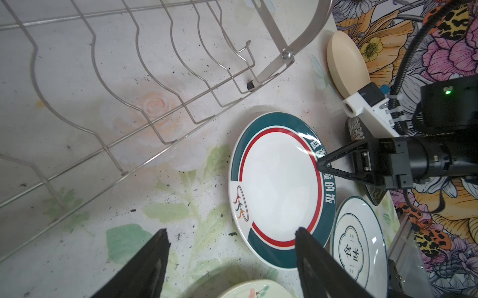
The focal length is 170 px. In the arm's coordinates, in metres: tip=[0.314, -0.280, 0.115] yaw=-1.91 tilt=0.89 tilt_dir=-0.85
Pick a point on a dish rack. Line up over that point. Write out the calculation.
Dish rack: at (150, 125)
Spot straight below the gripper: (182, 219)
Offset right in the image ~ -0.042 m
Offset up in the image ~ 0.090 m
Image right, in the arm's axes = (cos(yaw), sin(yaw)) = (cos(-1.91), sin(-1.91)) = (-0.333, -0.943)
Image up, in the arm's axes = (-sin(yaw), cos(yaw)) = (0.943, -0.333)
Move = offset right * image right + offset up * image up = -0.042 * (-0.333, -0.943) + 0.090 * (0.943, -0.333) = (0.099, 0.010) m
Goal = tip + move = (0.314, -0.280) + (0.099, 0.010) = (0.413, -0.270) m
Length of the move = sqrt(0.099**2 + 0.010**2) = 0.100 m
Lined up already (within 0.02 m)? 0.100 >= 0.02, so no
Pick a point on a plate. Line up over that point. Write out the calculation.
Plate: at (281, 195)
Spot straight below the gripper: (182, 219)
Offset right in the image ~ 0.145 m
Offset up in the image ~ 0.022 m
Image right, in the arm's axes = (cos(yaw), sin(yaw)) = (cos(-1.91), sin(-1.91)) = (-0.333, -0.943)
Image up, in the arm's axes = (-sin(yaw), cos(yaw)) = (0.943, -0.333)
Move = offset right * image right + offset up * image up = 0.145 * (-0.333, -0.943) + 0.022 * (0.943, -0.333) = (-0.028, -0.144) m
Goal = tip + move = (0.314, -0.280) + (-0.028, -0.144) = (0.286, -0.424) m
Length of the move = sqrt((-0.028)**2 + (-0.144)**2) = 0.147 m
Lined up already (within 0.02 m)? 0.147 >= 0.02, so no
